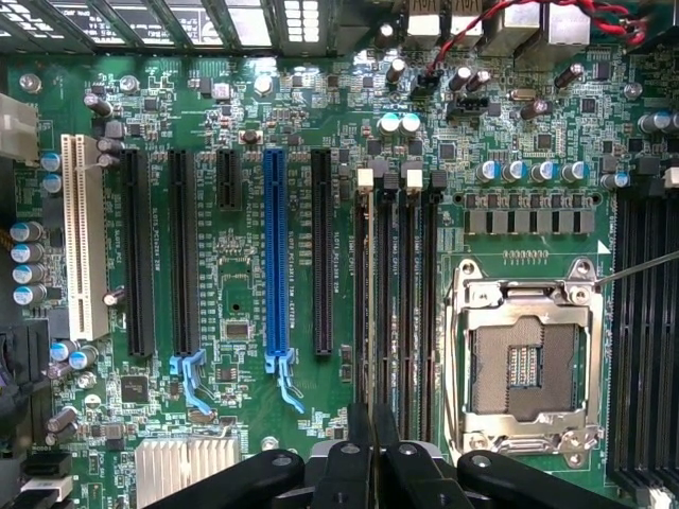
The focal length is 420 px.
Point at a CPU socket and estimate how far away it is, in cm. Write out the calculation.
Pixel: (522, 345)
Endpoints: (523, 280), (523, 454)
Span in the image = 454 - 280 = 174 px
Real span ≈ 8.4 cm
Depth = focal length · real span / span in the image = 420 · 8.4 / 174 = 20.3 cm
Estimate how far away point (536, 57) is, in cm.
17.9
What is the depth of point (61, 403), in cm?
19.1
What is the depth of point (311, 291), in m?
0.19
